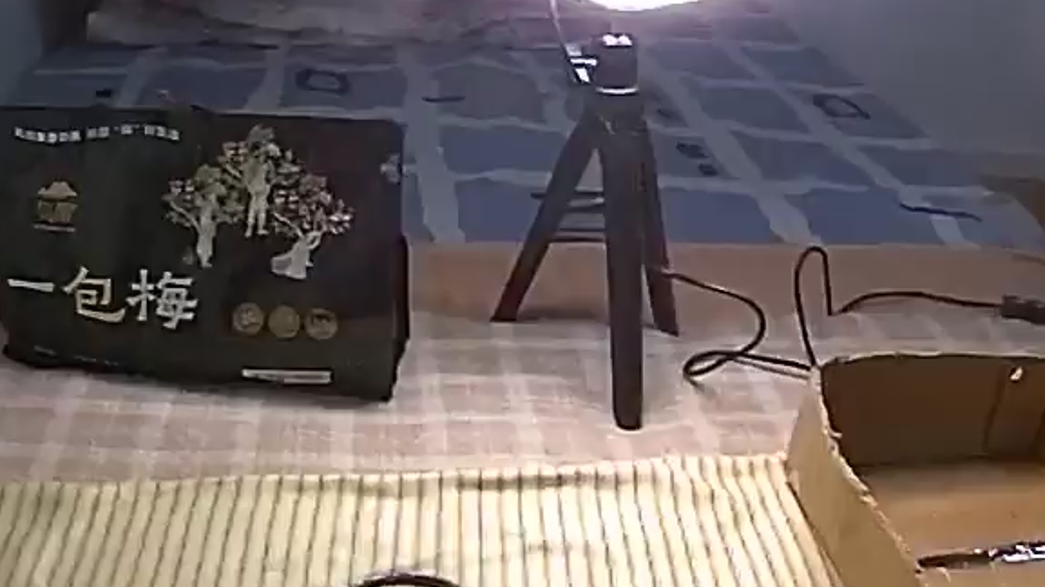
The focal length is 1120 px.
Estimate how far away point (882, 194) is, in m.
0.94
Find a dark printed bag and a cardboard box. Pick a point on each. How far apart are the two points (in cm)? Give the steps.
Dark printed bag: pixel (167, 245), depth ≈ 58.4 cm
Cardboard box: pixel (982, 497), depth ≈ 50.6 cm
Difference across the image ≈ 43.7 cm
Depth difference = 58.4 - 50.6 = 7.8 cm
Total distance = √(difference across the image² + depth difference²) = √(43.7² + 7.8²) = 44.4 cm
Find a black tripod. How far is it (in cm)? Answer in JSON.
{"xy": [609, 138], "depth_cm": 57.7}
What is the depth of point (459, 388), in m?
0.61
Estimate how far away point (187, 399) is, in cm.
59.1
